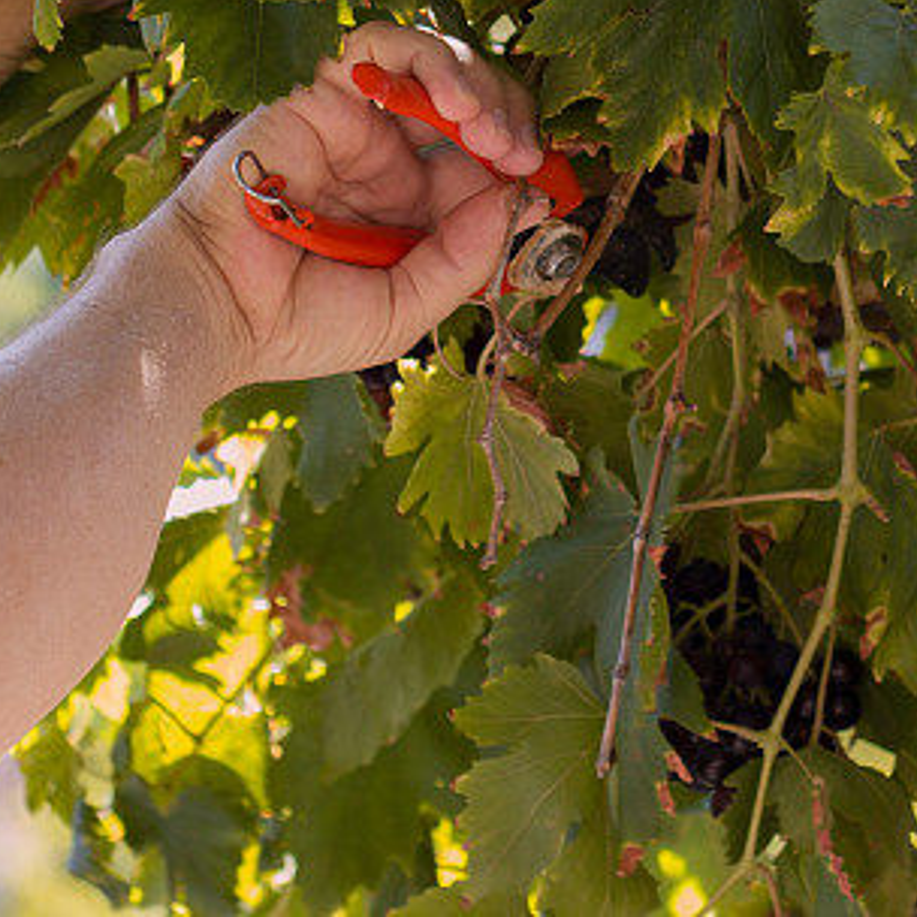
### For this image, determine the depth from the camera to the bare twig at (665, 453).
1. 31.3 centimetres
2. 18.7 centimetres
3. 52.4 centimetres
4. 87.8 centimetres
4

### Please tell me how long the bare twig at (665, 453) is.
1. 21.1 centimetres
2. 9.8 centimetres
1

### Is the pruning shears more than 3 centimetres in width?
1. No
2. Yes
2

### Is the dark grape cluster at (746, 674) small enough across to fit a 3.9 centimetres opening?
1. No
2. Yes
1

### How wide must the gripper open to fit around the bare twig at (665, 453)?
0.6 centimetres.

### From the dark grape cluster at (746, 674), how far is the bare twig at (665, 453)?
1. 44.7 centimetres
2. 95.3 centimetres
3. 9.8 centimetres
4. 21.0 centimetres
3

